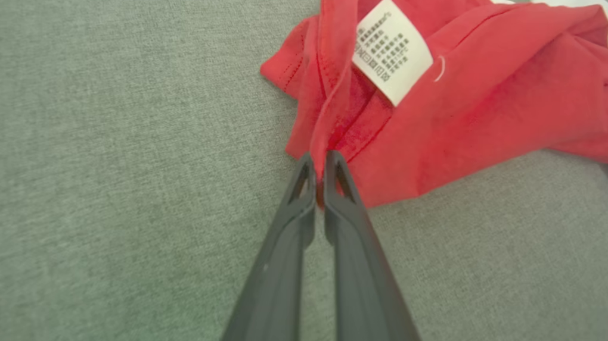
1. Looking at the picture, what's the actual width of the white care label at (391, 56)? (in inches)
About 1.4 in, judging by the image.
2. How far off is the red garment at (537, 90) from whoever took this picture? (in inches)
I'd estimate 5.6 in.
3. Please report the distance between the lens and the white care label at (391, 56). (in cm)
Roughly 12.1 cm from the viewpoint.
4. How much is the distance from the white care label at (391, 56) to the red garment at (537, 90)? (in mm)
approx 82 mm
